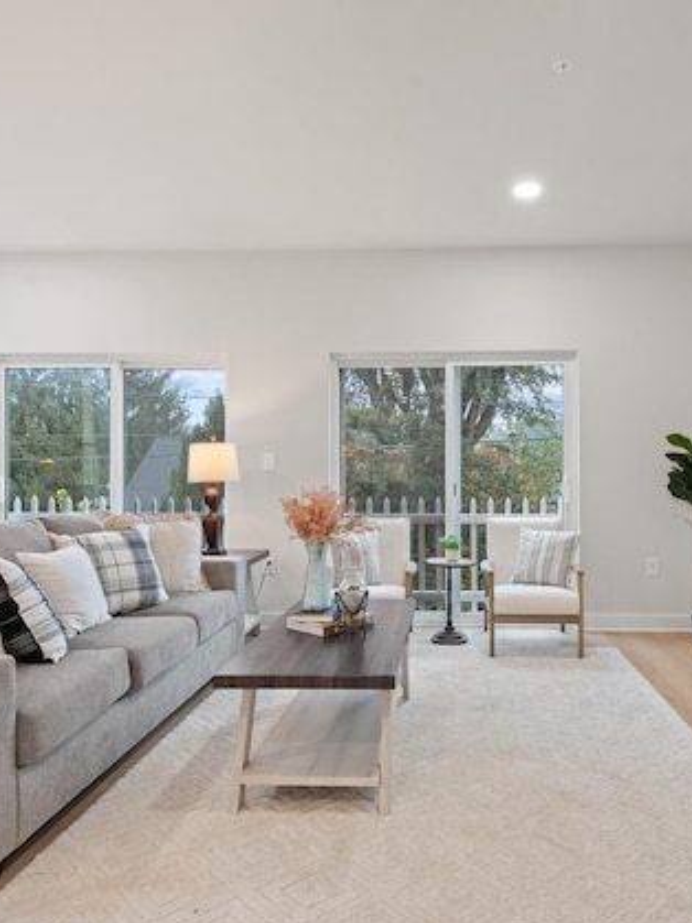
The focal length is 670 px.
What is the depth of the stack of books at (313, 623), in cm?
285.4
